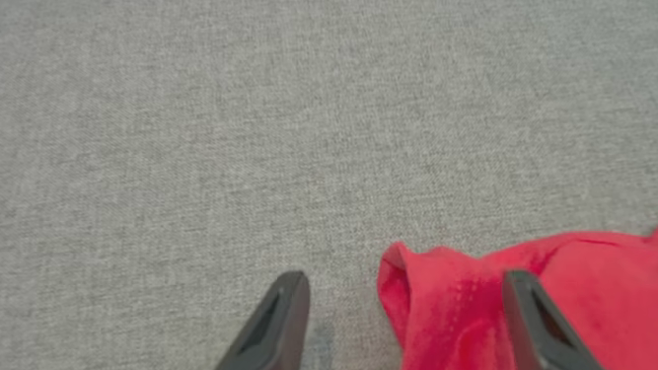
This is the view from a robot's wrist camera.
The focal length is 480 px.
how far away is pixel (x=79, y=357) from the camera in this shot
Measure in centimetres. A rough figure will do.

Close to 14 centimetres.

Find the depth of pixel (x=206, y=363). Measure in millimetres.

Around 131 millimetres.

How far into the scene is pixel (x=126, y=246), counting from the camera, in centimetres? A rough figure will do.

15 centimetres from the camera.

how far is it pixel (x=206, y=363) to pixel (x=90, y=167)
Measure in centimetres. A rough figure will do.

8 centimetres

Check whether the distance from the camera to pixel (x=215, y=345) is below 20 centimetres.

Yes

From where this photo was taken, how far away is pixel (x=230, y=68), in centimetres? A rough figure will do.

The camera is 19 centimetres from pixel (x=230, y=68).

